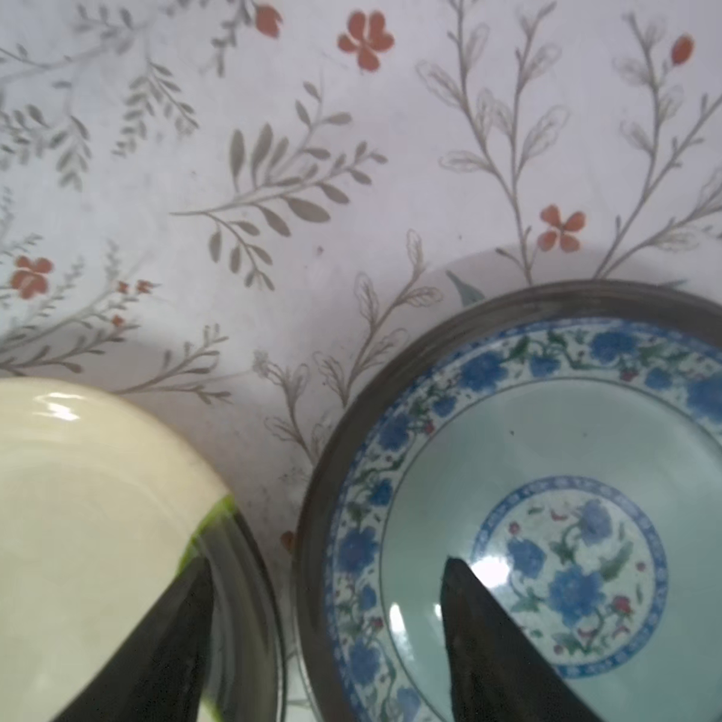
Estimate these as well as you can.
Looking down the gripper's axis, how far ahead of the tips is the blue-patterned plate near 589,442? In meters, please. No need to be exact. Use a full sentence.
The fingertips would draw even with the blue-patterned plate near 589,442 after a forward move of 0.03 m.
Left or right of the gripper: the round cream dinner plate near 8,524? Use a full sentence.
Relative to the end effector, the round cream dinner plate near 8,524 falls on the left.
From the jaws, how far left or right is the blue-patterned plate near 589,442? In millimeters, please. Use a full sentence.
Lining my fingers up with the blue-patterned plate near 589,442 takes a sideways move of 74 mm to the right.
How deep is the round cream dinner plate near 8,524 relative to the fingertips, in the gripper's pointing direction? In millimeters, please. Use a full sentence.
The gripper's remaining advance to be level with the round cream dinner plate near 8,524 is 31 mm.
